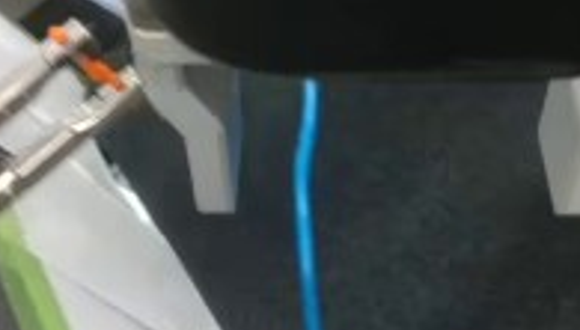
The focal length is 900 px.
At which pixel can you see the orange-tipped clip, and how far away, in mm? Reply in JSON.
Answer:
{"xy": [87, 63], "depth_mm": 247}

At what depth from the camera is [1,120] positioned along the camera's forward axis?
244 mm

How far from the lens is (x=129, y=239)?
0.81 metres

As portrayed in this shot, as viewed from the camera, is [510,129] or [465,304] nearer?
[465,304]

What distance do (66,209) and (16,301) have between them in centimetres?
20.4

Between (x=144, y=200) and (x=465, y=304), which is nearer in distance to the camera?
(x=465, y=304)

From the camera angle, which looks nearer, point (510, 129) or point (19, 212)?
point (19, 212)

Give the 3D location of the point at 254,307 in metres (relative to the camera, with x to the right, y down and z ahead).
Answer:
(-0.034, 0.136, 0.865)

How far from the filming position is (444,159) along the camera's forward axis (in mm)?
866

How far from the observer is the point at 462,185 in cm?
84.3

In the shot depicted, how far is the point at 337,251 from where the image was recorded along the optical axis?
2.840 ft

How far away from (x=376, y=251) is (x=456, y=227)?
0.08m

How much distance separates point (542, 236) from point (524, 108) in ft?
0.45

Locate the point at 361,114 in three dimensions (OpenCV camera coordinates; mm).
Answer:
(73, -52, 916)

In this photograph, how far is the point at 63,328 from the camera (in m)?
0.53

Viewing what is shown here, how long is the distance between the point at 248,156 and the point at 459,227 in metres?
0.24

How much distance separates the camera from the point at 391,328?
801 millimetres

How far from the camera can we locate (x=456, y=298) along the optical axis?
0.79 m
